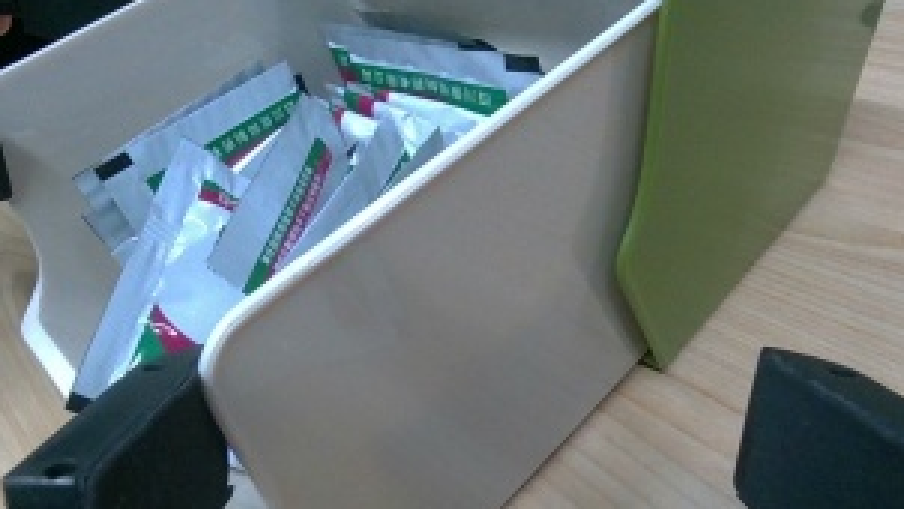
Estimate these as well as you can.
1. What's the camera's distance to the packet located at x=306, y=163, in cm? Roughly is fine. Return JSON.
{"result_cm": 19}
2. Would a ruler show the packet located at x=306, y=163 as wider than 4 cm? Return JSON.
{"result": false}
